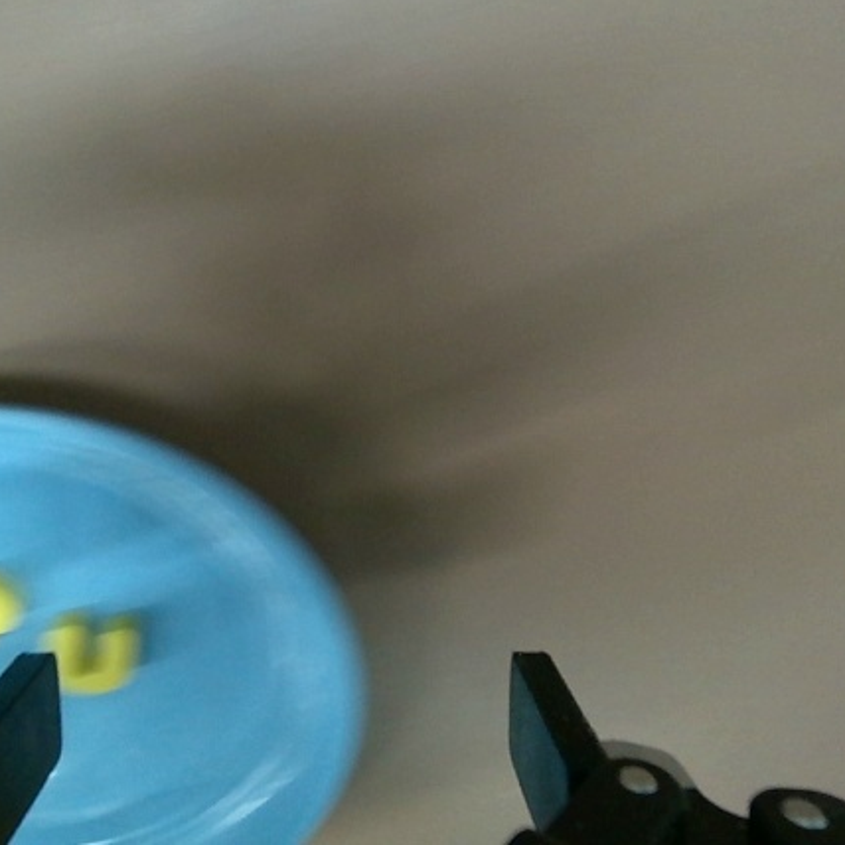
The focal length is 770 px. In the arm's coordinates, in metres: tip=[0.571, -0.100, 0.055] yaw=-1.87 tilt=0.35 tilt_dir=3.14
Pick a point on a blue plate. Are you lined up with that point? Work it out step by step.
Blue plate: pixel (249, 549)
Where the gripper would land: (279, 554)
Gap right in the picture ≈ -0.008 m
Gap up in the picture ≈ -0.002 m
Picture right, in the arm's axes = (cos(yaw), sin(yaw)) = (cos(-1.87), sin(-1.87)) = (-0.295, -0.956)
Picture up, in the arm's axes = (-sin(yaw), cos(yaw)) = (0.956, -0.295)
Move = gap right × picture right + gap up × picture up = -0.008 × (-0.295, -0.956) + (-0.002) × (0.956, -0.295) = (0.000, 0.008) m
Target = tip + move = (0.571, -0.100) + (0.000, 0.008) = (0.571, -0.092) m
Length of the move = √(0.000² + 0.008²) = 0.008 m
Lined up (within 0.02 m)? 0.008 < 0.02, so yes
